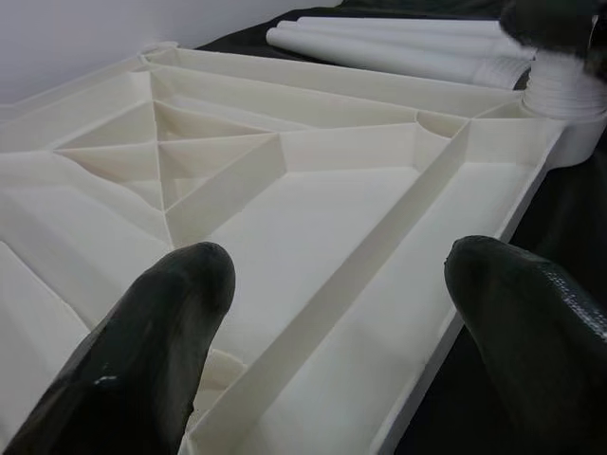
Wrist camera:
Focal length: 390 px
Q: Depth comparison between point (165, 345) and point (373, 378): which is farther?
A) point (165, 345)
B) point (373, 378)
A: B
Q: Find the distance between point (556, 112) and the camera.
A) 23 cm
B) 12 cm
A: A
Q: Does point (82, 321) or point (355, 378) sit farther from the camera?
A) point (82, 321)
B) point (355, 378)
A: A
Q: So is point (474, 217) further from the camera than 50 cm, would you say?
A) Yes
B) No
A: B
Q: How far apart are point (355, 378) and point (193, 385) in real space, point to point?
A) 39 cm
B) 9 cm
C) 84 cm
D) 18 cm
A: B
